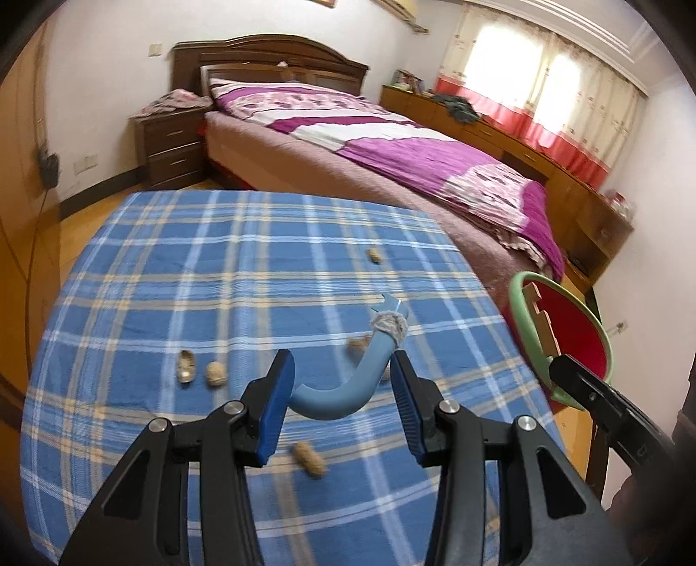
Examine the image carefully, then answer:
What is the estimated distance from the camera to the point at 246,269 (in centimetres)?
27.9

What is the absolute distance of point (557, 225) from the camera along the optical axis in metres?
2.063

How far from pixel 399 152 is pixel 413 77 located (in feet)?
9.495

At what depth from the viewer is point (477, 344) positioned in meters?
0.279

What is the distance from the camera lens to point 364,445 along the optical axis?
7.04 inches

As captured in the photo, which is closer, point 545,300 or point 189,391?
point 189,391

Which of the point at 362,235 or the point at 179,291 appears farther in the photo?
the point at 362,235

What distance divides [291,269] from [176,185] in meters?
1.562

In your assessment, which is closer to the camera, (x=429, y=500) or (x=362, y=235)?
(x=429, y=500)

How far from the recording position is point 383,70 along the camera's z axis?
2511 millimetres

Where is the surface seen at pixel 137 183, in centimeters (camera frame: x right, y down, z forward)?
(-142.3, -71.3, 132.1)

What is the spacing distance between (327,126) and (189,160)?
2.917 feet

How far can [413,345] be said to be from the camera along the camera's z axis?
0.852ft

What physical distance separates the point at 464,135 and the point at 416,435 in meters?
3.264

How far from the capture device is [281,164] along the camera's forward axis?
102.0cm

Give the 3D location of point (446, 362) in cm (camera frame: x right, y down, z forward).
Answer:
(10.4, 7.6, 25.2)

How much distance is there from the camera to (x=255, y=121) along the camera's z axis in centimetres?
114.5

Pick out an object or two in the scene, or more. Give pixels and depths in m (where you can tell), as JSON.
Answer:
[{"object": "curved blue handle", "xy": [348, 383]}, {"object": "nightstand", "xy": [174, 144], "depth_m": 1.168}, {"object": "bed", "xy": [392, 144]}, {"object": "grey tuft", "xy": [389, 325], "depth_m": 0.127}, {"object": "worktop", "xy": [174, 270], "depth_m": 0.251}]
